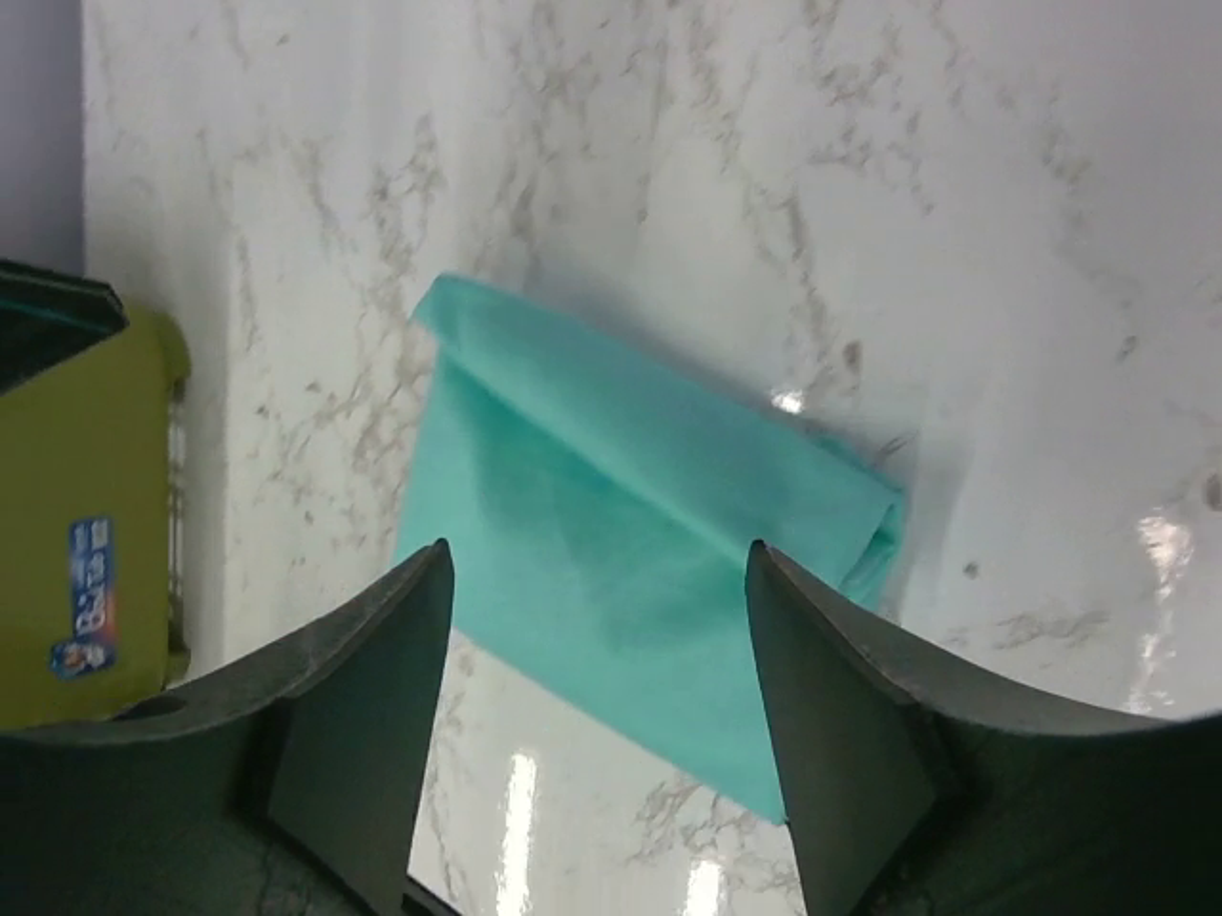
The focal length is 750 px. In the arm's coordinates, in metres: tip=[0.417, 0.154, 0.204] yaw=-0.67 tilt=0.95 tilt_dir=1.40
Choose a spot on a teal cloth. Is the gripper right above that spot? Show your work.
Teal cloth: at (600, 491)
Spot straight below the gripper: (826, 490)
Error right in the picture: about -0.105 m
Error up in the picture: about -0.007 m
Picture right, in the arm's axes = (cos(yaw), sin(yaw)) = (cos(-0.67), sin(-0.67)) = (0.784, -0.621)
Picture up, in the arm's axes = (-sin(yaw), cos(yaw)) = (0.621, 0.784)
Move = error right * picture right + error up * picture up = -0.105 * (0.784, -0.621) + (-0.007) * (0.621, 0.784) = (-0.087, 0.060) m
Goal = tip + move = (0.417, 0.154) + (-0.087, 0.060) = (0.330, 0.214) m
Length of the move = sqrt((-0.087)^2 + 0.060^2) = 0.106 m
Lined up (within 0.02 m)? 0.106 >= 0.02, so no
